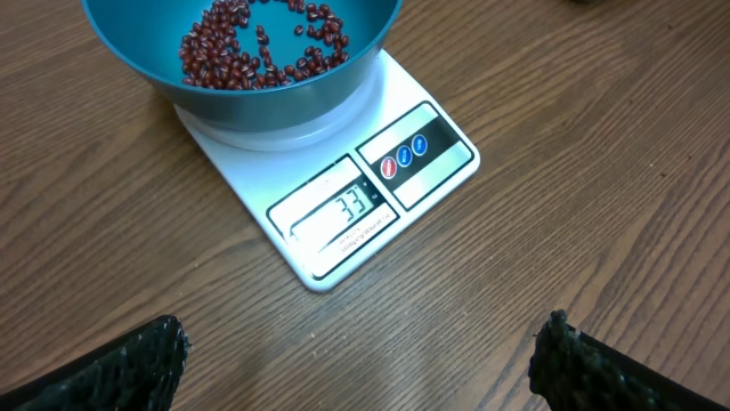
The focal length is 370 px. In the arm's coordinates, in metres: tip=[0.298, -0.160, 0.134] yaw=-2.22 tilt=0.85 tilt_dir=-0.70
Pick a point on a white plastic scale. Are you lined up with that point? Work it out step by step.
White plastic scale: pixel (335, 178)
Spot straight below the gripper: (350, 349)
Offset right in the picture ≈ -0.012 m
Offset up in the picture ≈ 0.104 m
Picture right, in the arm's axes = (cos(yaw), sin(yaw)) = (cos(-2.22), sin(-2.22)) = (-0.605, -0.797)
Picture up, in the arm's axes = (-sin(yaw), cos(yaw)) = (0.797, -0.605)
Move = offset right × picture right + offset up × picture up = -0.012 × (-0.605, -0.797) + 0.104 × (0.797, -0.605) = (0.090, -0.053) m
Target = tip + move = (0.298, -0.160) + (0.090, -0.053) = (0.388, -0.213) m
Length of the move = √(0.090² + (-0.053)²) = 0.104 m
Lined up (within 0.02 m)? 0.104 ≥ 0.02, so no
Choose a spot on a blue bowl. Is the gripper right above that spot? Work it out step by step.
Blue bowl: pixel (140, 26)
Spot straight below the gripper: (350, 349)
Offset right in the picture ≈ -0.128 m
Offset up in the picture ≈ 0.172 m
Picture right, in the arm's axes = (cos(yaw), sin(yaw)) = (cos(-2.22), sin(-2.22)) = (-0.605, -0.797)
Picture up, in the arm's axes = (-sin(yaw), cos(yaw)) = (0.797, -0.605)
Move = offset right × picture right + offset up × picture up = -0.128 × (-0.605, -0.797) + 0.172 × (0.797, -0.605) = (0.215, -0.002) m
Target = tip + move = (0.298, -0.160) + (0.215, -0.002) = (0.513, -0.162) m
Length of the move = √(0.215² + (-0.002)²) = 0.215 m
Lined up (within 0.02 m)? 0.215 ≥ 0.02, so no
